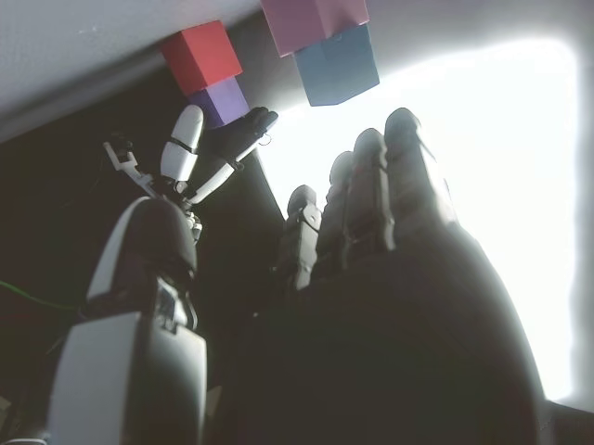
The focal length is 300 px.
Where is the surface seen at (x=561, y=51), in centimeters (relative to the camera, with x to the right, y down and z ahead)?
(27.8, -21.2, 34.0)

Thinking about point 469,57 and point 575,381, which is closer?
point 469,57

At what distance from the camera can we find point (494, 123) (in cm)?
42.3

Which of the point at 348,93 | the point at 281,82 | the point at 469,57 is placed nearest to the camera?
the point at 348,93

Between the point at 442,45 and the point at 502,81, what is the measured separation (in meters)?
0.091

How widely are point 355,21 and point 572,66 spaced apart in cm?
27.0

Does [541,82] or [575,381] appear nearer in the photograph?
[541,82]

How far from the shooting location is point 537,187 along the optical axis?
435mm

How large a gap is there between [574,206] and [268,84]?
0.545m

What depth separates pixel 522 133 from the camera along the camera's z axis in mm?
410

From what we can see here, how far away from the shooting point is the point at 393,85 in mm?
468

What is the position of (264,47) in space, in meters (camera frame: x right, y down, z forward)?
(-0.098, -0.345, 0.555)

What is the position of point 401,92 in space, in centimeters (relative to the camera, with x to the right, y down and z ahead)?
(12.8, -22.1, 46.7)

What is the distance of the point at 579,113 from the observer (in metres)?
0.362

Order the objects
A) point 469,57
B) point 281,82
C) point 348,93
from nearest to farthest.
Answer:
point 348,93, point 469,57, point 281,82

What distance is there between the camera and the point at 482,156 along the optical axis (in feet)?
1.488

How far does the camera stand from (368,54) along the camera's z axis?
281 millimetres

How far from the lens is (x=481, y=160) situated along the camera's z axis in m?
0.458

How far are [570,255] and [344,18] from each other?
0.468 metres

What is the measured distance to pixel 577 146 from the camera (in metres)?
0.383

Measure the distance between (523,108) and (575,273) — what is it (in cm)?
27.3

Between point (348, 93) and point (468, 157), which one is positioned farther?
point (468, 157)

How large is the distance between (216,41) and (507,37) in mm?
357
